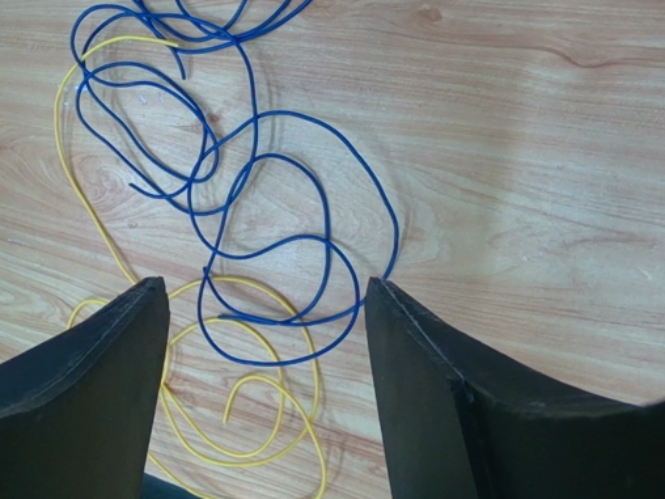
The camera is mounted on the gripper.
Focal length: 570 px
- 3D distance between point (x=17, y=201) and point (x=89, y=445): 27cm
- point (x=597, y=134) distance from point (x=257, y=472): 23cm
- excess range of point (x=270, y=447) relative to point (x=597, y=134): 7cm
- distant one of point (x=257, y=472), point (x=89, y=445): point (x=257, y=472)
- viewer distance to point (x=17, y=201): 30cm
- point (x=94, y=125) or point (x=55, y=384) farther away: point (x=94, y=125)
